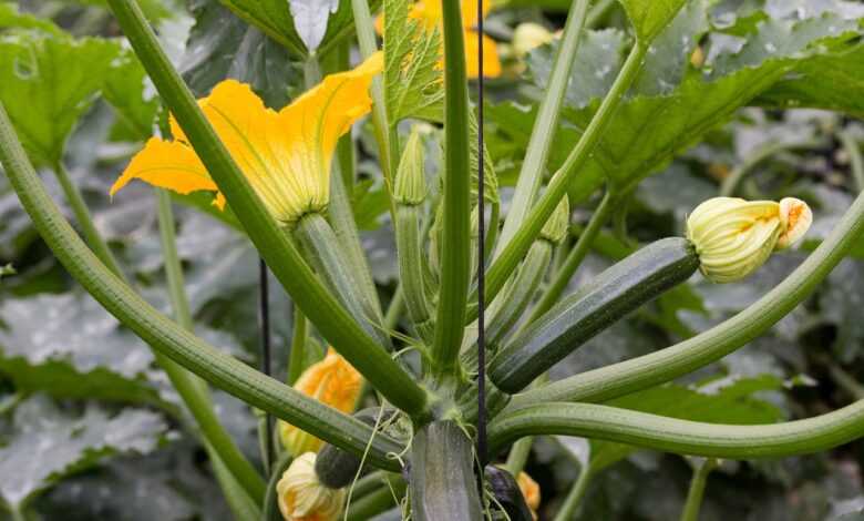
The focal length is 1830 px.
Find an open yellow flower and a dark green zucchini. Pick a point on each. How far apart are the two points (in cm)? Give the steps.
Open yellow flower: pixel (266, 142), depth ≈ 108.5 cm
Dark green zucchini: pixel (593, 310), depth ≈ 107.7 cm
Offset across the image ≈ 21.7 cm
Depth offset = 108.5 - 107.7 = 0.8 cm
Straight-line distance = sqrt(offset across the image^2 + depth offset^2) = sqrt(21.7^2 + 0.8^2) = 21.7 cm
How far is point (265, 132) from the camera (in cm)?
108.2
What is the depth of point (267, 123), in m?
1.076
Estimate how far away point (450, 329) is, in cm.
104.7
